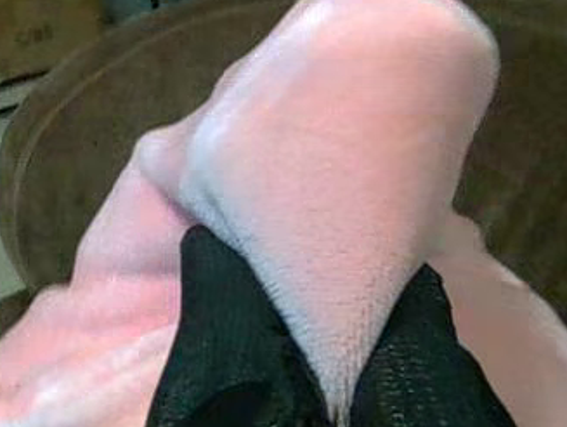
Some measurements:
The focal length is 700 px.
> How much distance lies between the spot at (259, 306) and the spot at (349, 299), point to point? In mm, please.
About 9 millimetres.
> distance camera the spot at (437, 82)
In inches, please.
About 3.1 inches.
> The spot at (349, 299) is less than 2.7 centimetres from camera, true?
No.
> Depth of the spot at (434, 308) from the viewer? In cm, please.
About 6.8 centimetres.
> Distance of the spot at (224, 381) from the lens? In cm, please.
About 6.1 centimetres.
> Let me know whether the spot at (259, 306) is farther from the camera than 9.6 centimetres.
No.
